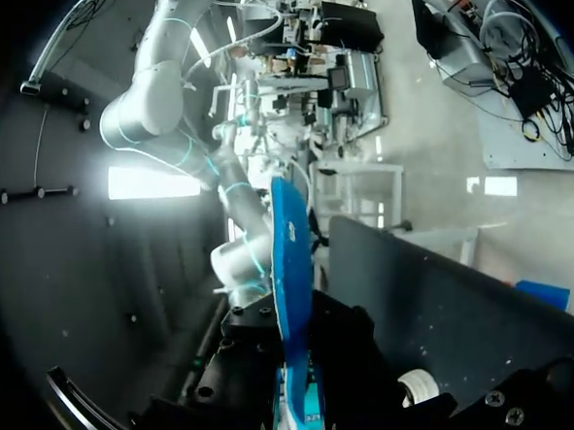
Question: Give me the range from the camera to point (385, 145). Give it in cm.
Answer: Roughly 152.9 cm.

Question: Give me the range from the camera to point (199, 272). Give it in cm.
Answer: Roughly 474.6 cm.

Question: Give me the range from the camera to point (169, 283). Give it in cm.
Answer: Roughly 337.5 cm.

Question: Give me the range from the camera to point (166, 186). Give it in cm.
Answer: Roughly 225.3 cm.

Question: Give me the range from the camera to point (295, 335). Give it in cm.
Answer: Roughly 8.1 cm.

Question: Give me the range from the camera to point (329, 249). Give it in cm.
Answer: Roughly 73.6 cm.

